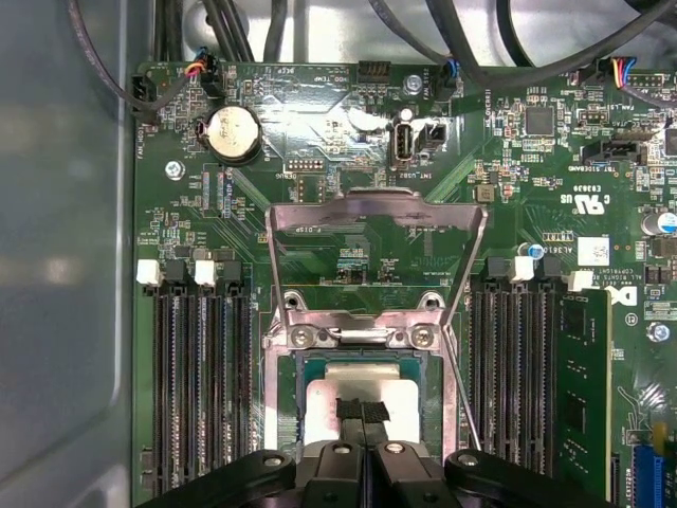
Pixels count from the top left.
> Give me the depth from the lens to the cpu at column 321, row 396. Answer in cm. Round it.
16 cm
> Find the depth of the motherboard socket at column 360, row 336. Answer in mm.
162 mm
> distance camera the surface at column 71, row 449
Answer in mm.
132 mm
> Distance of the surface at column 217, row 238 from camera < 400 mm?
yes
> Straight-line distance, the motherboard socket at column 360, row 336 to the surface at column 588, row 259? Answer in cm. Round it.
10 cm
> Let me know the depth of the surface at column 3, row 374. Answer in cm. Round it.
10 cm
